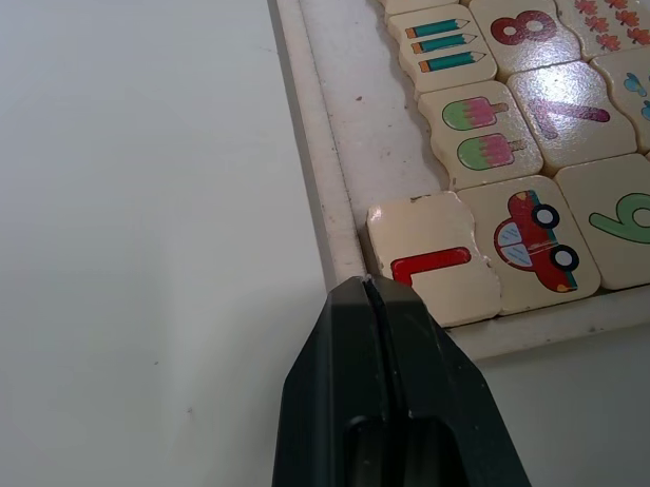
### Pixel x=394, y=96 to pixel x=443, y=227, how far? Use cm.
around 4.8cm

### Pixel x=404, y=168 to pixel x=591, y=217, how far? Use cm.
around 5.2cm

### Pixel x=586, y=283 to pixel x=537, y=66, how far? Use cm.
around 7.1cm

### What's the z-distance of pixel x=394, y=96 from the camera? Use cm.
around 13.2cm

